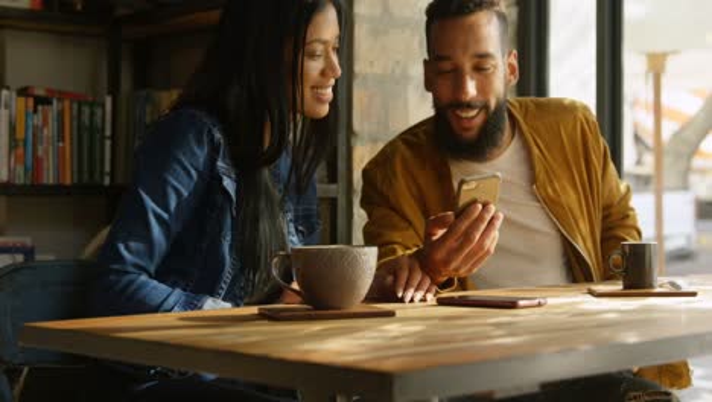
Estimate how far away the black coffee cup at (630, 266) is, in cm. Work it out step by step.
Edge pixels: (633, 241), (633, 289)
Actual size ≈ 7.6 cm
Size in pixels = 289 - 241 = 48 px
Focal length ≈ 1110 px
Depth = focal length * actual size / size in pixels = 1110 * 7.6 / 48 = 175.8 cm
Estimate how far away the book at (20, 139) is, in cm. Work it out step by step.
Edge pixels: (20, 95), (18, 183)
Actual size ≈ 26.7 cm
Size in pixels = sqrt((20 - 18)^2 + (183 - 95)^2) = 88 px
Depth = focal length * actual size / size in pixels = 1110 * 26.7 / 88 = 336.8 cm
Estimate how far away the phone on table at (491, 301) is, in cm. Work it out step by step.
Edge pixels: (436, 299), (546, 303)
Actual size ≈ 15.2 cm
Size in pixels = sqrt((546 - 436)^2 + (303 - 299)^2) = 110 px
Depth = focal length * actual size / size in pixels = 1110 * 15.2 / 110 = 153.4 cm
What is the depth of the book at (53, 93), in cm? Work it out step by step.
Edge pixels: (18, 89), (89, 96)
Actual size ≈ 22.2 cm
Size in pixels = sqrt((89 - 18)^2 + (96 - 89)^2) = 71 px
Depth = focal length * actual size / size in pixels = 1110 * 22.2 / 71 = 347.1 cm
